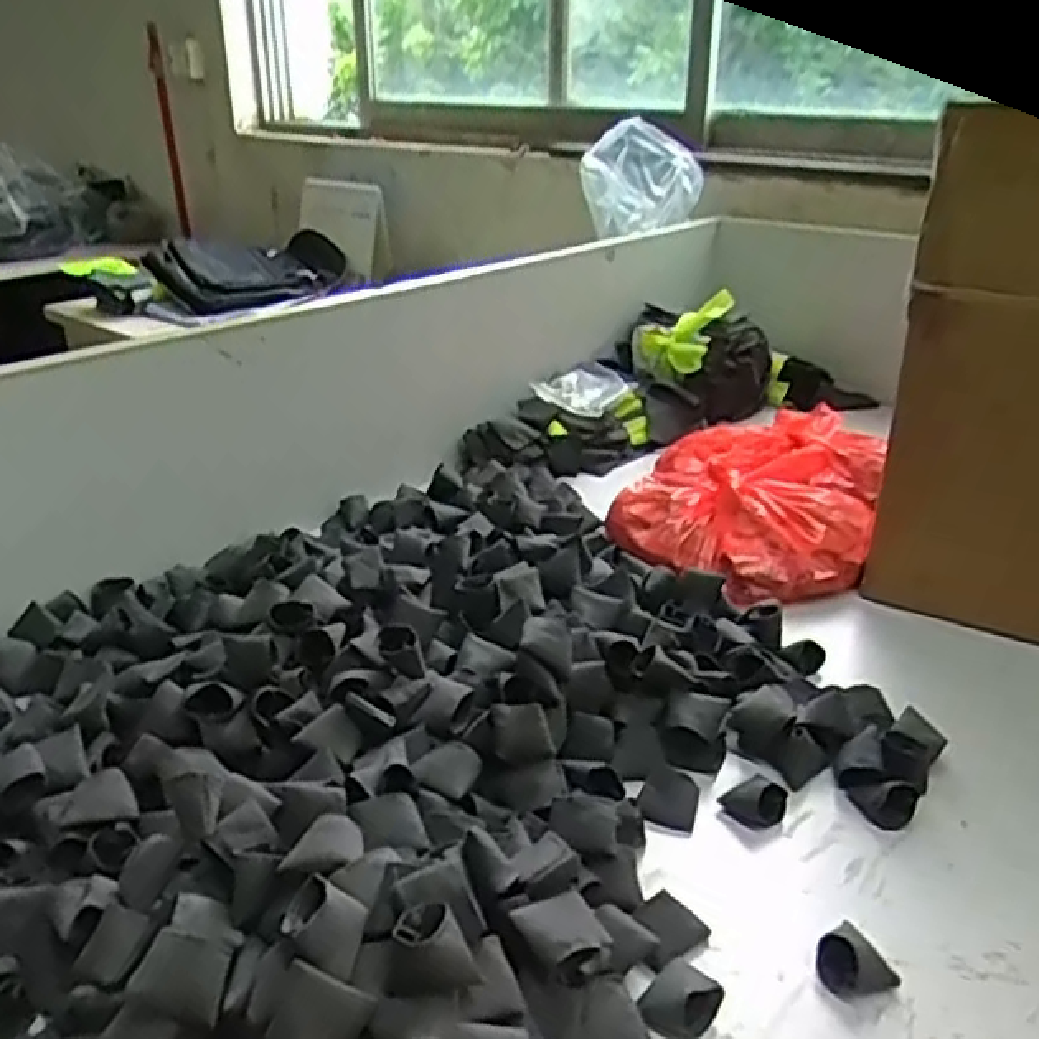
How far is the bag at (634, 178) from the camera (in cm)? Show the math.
Edge pixels: (579, 178), (703, 178)
True span ≈ 18.0 cm
Span in pixels = 703 - 579 = 124 px
Focal length ≈ 960 px
Distance = focal length · true span / span in pixels = 960 · 18.0 / 124 = 139.4 cm
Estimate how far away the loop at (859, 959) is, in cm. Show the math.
Edge pixels: (830, 930), (883, 993)
True span ≈ 4.7 cm
Span in pixels = √((883 - 830)² + (993 - 930)²) = 82 px
Distance = focal length · true span / span in pixels = 960 · 4.7 / 82 = 55.0 cm
